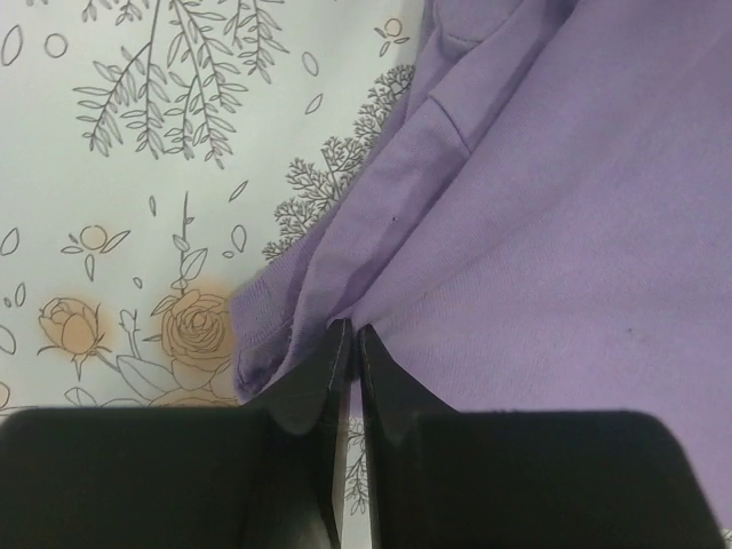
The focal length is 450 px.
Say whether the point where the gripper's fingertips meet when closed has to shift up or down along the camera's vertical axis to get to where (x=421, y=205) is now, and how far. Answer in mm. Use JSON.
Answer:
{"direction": "up", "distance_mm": 42}

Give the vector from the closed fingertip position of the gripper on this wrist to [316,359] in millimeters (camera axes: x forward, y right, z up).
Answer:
(-42, -8, -1)

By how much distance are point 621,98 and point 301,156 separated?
4.06 inches

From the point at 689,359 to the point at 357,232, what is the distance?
0.421ft

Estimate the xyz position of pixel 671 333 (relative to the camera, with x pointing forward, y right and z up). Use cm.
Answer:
(15.7, 11.2, -1.9)

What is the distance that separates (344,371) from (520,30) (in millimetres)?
118

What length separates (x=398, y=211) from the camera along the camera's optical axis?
0.474 ft

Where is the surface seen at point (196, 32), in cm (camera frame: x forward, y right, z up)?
(13.3, -4.8, 7.4)

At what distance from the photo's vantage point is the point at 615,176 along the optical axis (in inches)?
5.82

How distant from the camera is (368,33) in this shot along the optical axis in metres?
0.14

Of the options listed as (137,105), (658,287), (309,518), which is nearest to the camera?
(309,518)

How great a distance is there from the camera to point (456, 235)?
0.462 feet

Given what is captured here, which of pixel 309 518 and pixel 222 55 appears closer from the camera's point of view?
pixel 309 518

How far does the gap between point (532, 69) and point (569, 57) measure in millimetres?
11

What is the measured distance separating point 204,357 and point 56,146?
0.08 m

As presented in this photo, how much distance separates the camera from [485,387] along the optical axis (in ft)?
0.51

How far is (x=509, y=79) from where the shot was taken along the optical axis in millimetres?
141

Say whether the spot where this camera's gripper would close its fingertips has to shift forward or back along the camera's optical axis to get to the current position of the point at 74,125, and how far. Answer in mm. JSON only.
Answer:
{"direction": "back", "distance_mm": 18}

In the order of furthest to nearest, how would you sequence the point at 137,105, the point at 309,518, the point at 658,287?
the point at 658,287, the point at 137,105, the point at 309,518

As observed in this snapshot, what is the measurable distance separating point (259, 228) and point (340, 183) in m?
0.03

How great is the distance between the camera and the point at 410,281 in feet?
0.47

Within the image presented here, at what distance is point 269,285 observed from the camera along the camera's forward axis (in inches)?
5.88

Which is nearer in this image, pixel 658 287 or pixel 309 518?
pixel 309 518

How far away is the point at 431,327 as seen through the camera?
150mm

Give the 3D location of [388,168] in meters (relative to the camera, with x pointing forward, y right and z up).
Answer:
(0.141, 0.010, 0.035)

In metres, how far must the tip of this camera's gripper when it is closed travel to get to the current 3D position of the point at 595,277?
0.09
